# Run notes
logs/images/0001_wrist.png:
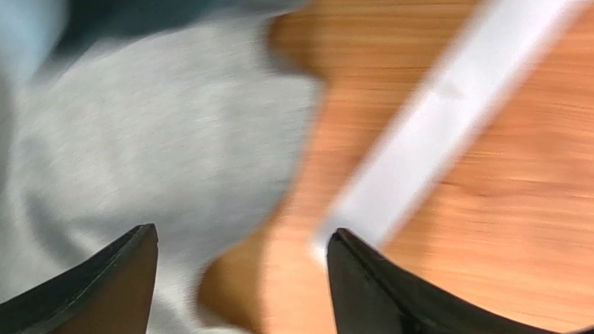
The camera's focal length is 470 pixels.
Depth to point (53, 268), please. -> 309 millimeters
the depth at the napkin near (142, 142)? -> 289 millimeters
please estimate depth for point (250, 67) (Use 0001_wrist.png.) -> 269 millimeters
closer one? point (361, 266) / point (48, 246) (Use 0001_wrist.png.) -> point (361, 266)
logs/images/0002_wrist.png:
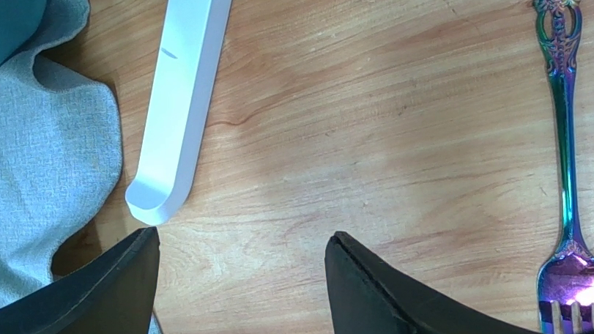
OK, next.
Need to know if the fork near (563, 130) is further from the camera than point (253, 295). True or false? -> false
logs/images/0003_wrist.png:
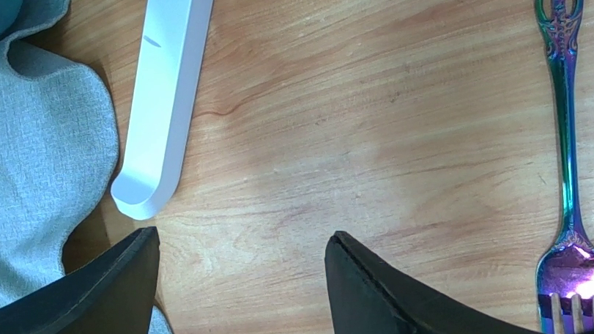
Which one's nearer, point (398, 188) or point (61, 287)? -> point (61, 287)
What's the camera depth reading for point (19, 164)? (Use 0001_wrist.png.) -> 318 millimeters
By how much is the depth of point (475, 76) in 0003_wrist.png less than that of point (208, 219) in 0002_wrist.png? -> 75 millimeters
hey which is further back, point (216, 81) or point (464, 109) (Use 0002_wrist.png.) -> point (216, 81)
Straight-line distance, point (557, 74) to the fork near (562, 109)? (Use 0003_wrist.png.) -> 14 millimeters
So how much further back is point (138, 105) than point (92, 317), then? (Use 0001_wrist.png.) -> 206 millimeters
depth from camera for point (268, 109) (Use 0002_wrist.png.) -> 261 millimeters
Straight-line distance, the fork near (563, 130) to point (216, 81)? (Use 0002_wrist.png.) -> 172 millimeters
